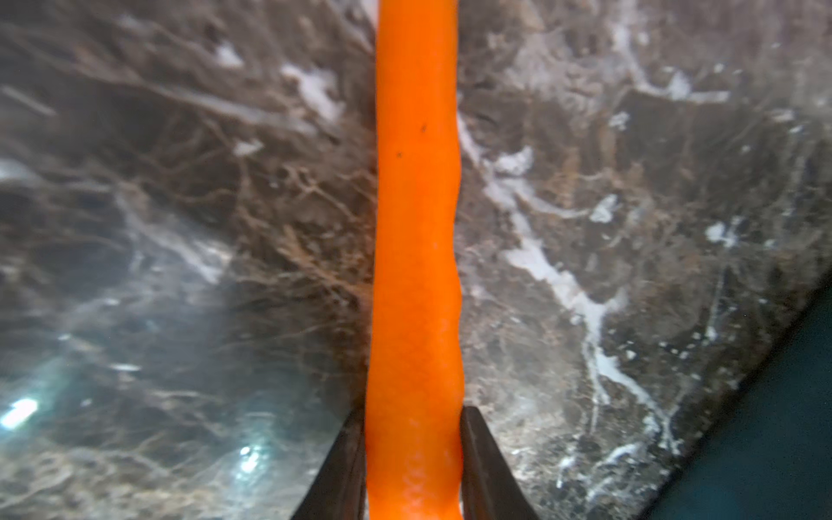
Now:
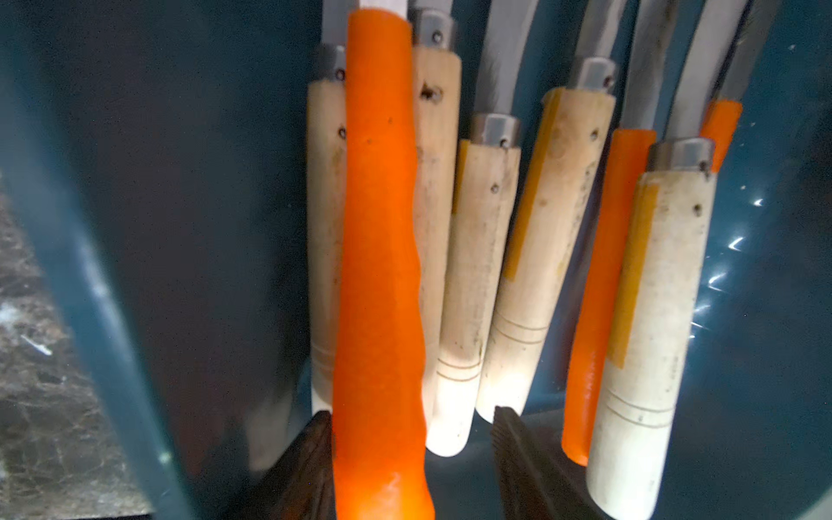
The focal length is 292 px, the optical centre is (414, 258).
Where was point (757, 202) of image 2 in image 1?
out of view
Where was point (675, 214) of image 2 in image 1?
out of view
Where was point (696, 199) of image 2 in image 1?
out of view
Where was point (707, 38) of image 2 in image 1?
out of view
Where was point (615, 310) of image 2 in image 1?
out of view
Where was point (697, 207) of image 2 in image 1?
out of view
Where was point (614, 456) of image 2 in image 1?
out of view
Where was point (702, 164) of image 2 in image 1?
out of view
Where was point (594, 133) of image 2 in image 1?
out of view
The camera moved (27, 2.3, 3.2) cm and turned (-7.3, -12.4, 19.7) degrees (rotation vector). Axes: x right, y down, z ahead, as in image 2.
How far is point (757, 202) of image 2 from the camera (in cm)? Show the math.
Match in image 1: out of view, so can't triangulate
Depth by eye ≈ 14.4 cm
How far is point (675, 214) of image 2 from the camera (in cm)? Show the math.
Match in image 1: out of view, so can't triangulate
Depth by eye ≈ 9.3 cm
